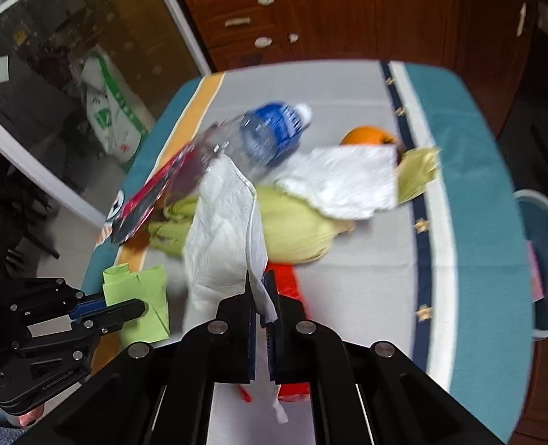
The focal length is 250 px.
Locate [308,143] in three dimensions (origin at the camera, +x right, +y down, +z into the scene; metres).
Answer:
(0.046, -0.102, 0.317)

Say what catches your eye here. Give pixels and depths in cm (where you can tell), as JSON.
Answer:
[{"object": "white paper napkin", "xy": [226, 234], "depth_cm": 13.9}, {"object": "clear plastic bottle", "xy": [263, 134]}]

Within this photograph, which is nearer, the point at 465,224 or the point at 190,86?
the point at 465,224

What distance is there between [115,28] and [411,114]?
1.057 m

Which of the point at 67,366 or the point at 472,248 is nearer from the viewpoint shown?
the point at 67,366

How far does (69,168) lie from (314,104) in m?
1.472

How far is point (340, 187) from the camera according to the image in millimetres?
204

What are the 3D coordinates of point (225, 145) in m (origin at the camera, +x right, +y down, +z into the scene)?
(-0.047, -0.075, 0.238)

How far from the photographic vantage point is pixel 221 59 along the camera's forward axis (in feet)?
3.561

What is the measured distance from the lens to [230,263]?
13.5 cm

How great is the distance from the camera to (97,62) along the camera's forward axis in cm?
63.7

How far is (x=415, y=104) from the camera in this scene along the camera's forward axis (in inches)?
12.28

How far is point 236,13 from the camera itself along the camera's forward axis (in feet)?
2.766

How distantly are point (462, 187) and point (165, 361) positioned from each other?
1.058 ft

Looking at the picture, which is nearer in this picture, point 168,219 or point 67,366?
point 67,366

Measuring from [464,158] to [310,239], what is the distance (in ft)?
0.791

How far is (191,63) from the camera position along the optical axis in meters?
1.057

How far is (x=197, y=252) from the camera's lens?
6.34 inches
